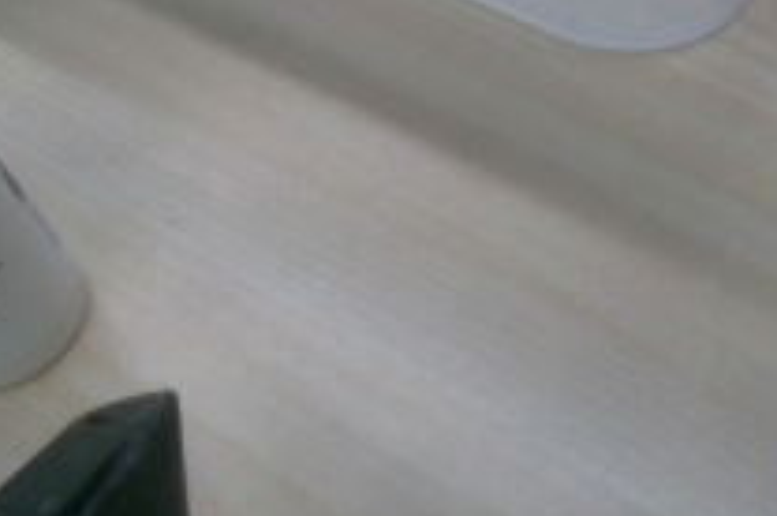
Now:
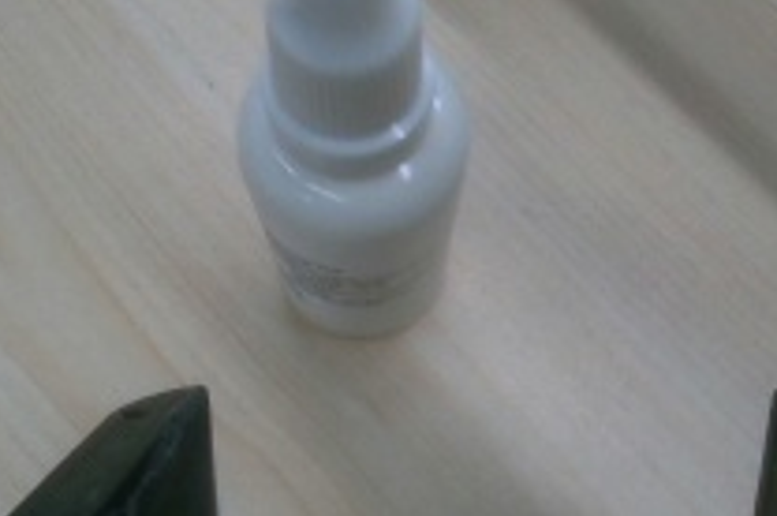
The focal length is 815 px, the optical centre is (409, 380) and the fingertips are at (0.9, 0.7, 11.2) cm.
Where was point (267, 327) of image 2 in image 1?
out of view
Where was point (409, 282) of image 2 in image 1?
out of view
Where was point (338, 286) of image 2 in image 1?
out of view
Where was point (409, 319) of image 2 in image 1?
[51, 353]
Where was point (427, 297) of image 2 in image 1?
[67, 325]
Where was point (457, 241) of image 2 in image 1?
[94, 264]
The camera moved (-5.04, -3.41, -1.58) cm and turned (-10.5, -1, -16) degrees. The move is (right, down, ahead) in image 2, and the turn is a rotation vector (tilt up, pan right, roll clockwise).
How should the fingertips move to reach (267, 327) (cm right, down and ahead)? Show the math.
In image 1: out of view, so can't triangulate
Depth by eye ≈ 14.9 cm
Right of the camera = (x - centre x) × depth / focal length = (267 - 409) × 14.9 / 815 = -2.6 cm
Down from the camera = (y - centre y) × depth / focal length = (327 - 380) × 14.9 / 815 = -1.0 cm
Offset = (right, down, depth) - fingertips = (-2.6, -1.0, 14.9) - (0.9, 0.7, 11.2) = (-3.5, -1.7, 3.7) cm
If I closed now, would that point be between the fingertips? no
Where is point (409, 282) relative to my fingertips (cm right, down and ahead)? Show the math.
In image 1: out of view, so can't triangulate
Depth by eye ≈ 12.5 cm
Right of the camera = (x - centre x) × depth / focal length = (409 - 409) × 12.5 / 815 = 0.0 cm
Down from the camera = (y - centre y) × depth / focal length = (282 - 380) × 12.5 / 815 = -1.5 cm
Offset = (right, down, depth) - fingertips = (0.0, -1.5, 12.5) - (0.9, 0.7, 11.2) = (-0.9, -2.2, 1.3) cm
If I closed now, would that point be between the fingertips? no
